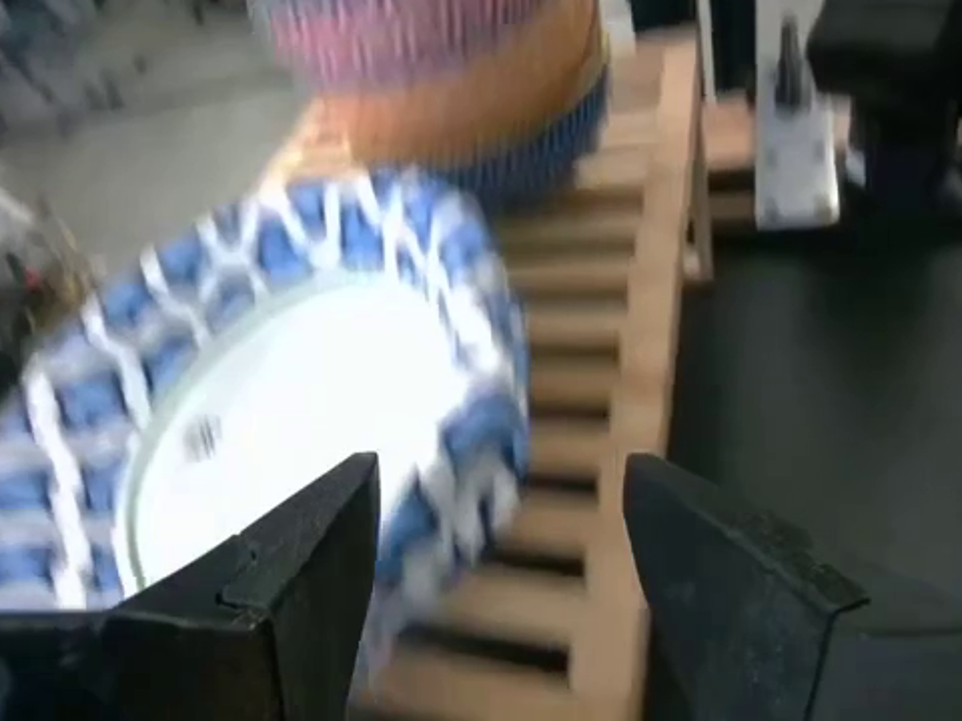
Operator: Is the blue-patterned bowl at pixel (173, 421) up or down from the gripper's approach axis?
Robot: Down.
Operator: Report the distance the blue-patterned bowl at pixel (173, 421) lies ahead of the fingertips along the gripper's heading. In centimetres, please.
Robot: Roughly 13.3 cm.
